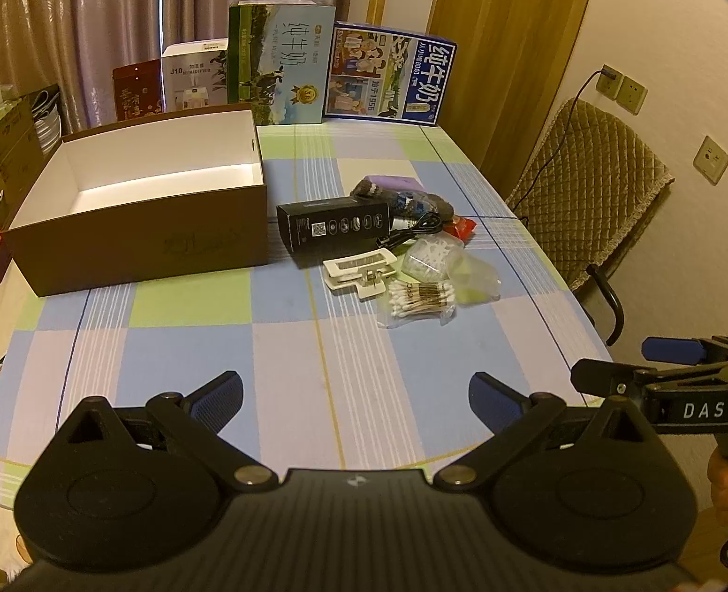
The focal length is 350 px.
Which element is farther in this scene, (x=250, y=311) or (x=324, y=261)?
(x=324, y=261)

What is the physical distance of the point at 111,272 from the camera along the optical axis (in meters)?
0.339

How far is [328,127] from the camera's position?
685 mm

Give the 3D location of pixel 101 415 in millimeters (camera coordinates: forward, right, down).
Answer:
(69, -68, 32)

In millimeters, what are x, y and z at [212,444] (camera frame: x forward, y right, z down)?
(68, -34, 33)

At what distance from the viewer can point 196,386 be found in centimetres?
30.1

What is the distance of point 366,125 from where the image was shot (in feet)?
2.361

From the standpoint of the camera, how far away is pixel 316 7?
47.8 centimetres

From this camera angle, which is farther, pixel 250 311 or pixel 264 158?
pixel 264 158

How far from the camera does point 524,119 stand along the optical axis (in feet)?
3.069

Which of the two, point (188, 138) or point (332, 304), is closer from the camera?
point (332, 304)

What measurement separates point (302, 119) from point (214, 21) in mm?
975

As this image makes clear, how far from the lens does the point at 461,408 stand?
0.332 metres

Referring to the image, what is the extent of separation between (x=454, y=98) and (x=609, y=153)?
456 millimetres

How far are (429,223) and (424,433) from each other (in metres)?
0.273

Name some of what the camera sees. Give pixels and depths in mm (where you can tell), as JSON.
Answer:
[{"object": "checked tablecloth", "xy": [318, 367], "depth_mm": 339}, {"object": "red wrapper", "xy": [464, 226], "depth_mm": 498}, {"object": "black cable", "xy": [414, 231]}, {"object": "purple pack", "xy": [398, 183]}]

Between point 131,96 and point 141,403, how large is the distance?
60.1cm

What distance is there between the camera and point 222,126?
1.552ft
